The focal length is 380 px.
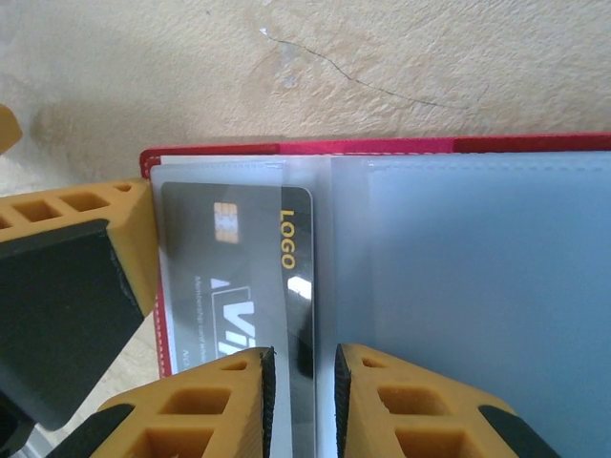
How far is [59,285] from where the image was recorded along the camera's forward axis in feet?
0.270

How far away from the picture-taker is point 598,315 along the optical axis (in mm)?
66

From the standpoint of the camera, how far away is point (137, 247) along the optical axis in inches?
3.95

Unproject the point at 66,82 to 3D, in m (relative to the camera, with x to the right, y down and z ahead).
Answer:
(-0.094, -0.057, 0.148)

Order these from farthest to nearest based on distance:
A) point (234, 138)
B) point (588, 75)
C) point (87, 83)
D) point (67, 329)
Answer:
1. point (87, 83)
2. point (234, 138)
3. point (67, 329)
4. point (588, 75)

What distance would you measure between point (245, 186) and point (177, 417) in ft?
0.191

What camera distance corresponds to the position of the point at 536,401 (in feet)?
0.241

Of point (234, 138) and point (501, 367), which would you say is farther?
point (234, 138)

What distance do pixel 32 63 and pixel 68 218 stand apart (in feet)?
0.372

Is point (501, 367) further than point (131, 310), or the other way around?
point (131, 310)

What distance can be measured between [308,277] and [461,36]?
0.062m

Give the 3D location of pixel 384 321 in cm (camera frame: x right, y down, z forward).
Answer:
(1.9, 2.2, 8.7)

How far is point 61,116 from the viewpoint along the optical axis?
6.10 inches

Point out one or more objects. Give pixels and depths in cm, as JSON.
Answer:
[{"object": "dark grey credit card", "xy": [228, 277], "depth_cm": 10.9}]

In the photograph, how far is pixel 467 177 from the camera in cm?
7.3

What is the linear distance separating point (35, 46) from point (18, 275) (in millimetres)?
129

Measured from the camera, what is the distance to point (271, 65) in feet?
0.319

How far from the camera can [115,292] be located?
0.097 m
